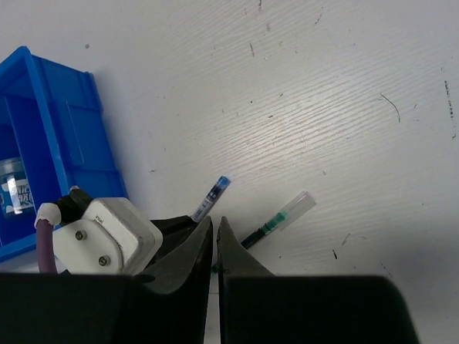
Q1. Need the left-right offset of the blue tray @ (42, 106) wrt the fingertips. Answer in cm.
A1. Probably 18.5 centimeters left.

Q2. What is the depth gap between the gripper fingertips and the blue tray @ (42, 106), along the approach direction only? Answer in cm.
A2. Approx. 17.5 centimeters.

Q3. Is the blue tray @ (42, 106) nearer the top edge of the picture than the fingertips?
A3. Yes.

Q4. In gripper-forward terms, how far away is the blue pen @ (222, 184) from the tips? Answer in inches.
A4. The blue pen @ (222, 184): 4.8 inches.

